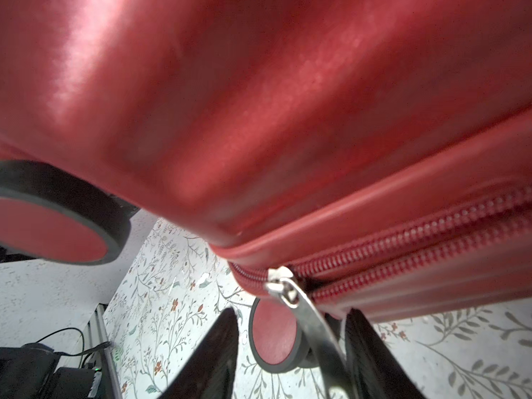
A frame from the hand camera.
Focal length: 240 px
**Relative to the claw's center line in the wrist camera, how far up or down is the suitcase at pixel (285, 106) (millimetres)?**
80 millimetres up

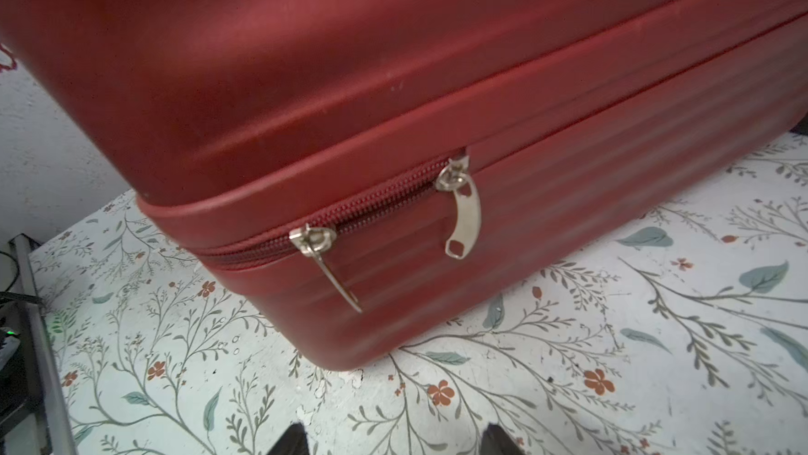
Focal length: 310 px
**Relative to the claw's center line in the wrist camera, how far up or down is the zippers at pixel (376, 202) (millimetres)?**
60 millimetres up

